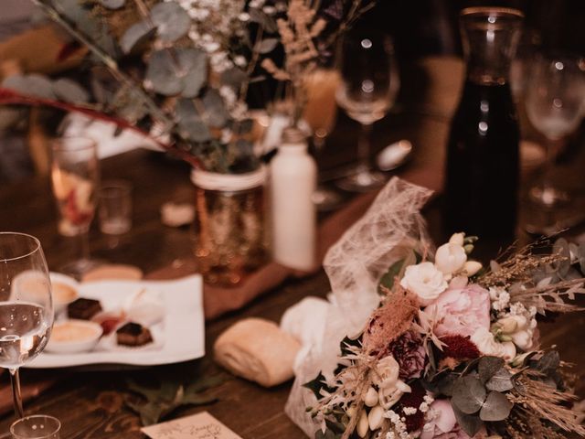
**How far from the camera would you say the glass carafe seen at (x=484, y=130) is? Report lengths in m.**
1.475 m

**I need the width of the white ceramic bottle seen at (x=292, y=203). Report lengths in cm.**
4.9 cm

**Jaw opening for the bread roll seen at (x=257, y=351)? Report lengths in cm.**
8.0 cm

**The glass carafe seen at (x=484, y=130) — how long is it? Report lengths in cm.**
26.4 cm

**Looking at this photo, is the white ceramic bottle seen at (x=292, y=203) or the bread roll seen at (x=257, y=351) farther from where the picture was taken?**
The white ceramic bottle

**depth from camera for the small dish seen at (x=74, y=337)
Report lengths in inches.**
50.2 in

